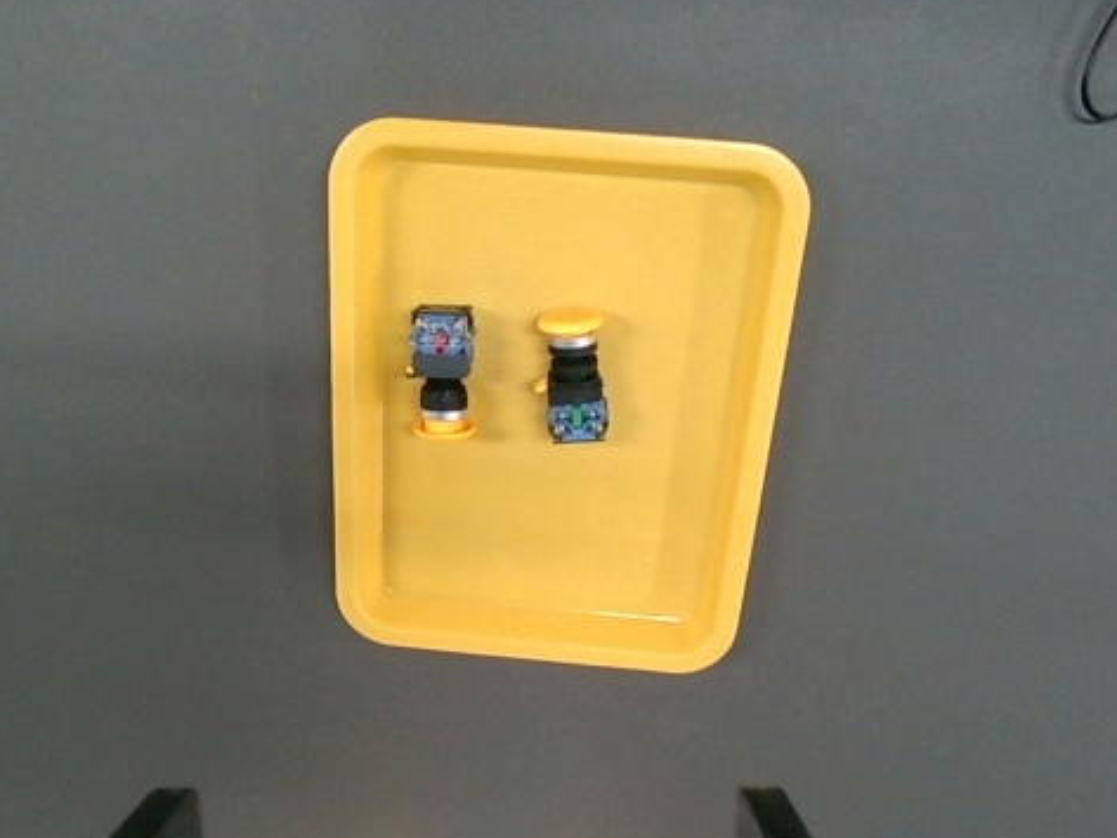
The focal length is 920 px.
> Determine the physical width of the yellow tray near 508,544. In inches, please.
roughly 10.3 inches
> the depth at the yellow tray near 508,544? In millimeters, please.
It's roughly 615 millimeters from the lens.
